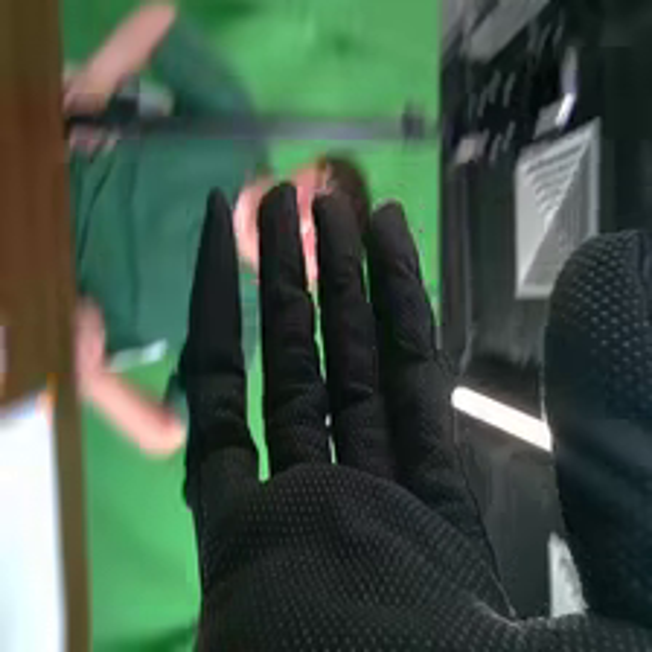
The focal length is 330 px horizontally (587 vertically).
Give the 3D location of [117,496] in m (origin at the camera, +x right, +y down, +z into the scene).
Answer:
(-0.780, 0.359, 1.204)

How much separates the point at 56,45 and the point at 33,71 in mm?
59

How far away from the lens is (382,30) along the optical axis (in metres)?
1.440

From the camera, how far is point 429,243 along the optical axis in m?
1.503

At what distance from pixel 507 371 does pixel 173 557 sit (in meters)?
1.827

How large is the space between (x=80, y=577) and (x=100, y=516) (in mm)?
1029

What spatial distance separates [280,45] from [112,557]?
1265 millimetres

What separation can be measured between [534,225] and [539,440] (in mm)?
651

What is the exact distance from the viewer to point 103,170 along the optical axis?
754 mm

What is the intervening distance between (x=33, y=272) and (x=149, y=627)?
1239 millimetres

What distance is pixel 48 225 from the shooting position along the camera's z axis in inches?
13.40

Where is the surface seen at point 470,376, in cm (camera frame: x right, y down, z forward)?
(93.7, 20.0, 218.3)

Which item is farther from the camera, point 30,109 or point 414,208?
point 414,208

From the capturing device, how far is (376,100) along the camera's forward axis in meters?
1.459

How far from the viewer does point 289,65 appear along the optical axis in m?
1.307

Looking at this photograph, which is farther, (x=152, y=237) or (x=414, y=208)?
(x=414, y=208)

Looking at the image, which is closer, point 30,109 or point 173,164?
point 30,109

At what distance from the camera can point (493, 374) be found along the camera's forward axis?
2026 mm

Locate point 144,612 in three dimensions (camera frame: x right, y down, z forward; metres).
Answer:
(-0.709, 0.624, 1.249)

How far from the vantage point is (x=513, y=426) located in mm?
1754

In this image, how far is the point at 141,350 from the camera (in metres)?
0.811

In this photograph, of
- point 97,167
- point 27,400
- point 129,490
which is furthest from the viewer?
point 129,490

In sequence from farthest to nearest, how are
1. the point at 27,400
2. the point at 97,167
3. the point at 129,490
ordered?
the point at 129,490 → the point at 97,167 → the point at 27,400
